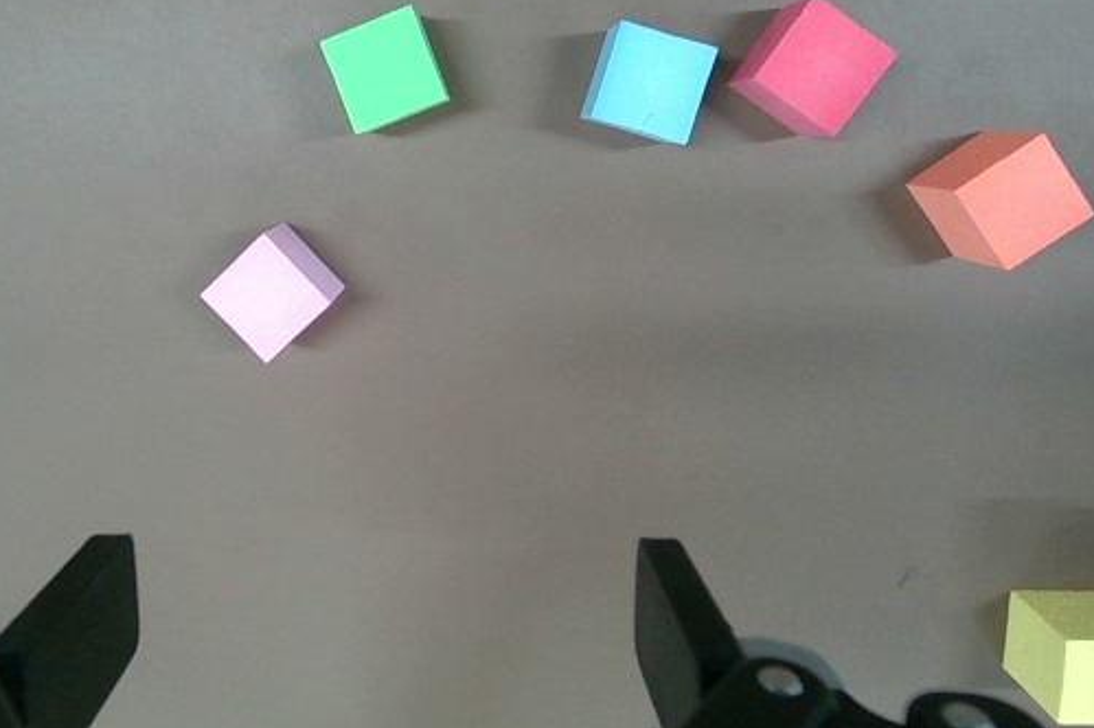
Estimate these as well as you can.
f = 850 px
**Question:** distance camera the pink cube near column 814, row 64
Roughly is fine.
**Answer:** 50 cm

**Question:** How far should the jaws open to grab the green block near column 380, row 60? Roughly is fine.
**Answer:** 6 cm

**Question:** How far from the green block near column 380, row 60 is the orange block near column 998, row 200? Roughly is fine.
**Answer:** 38 cm

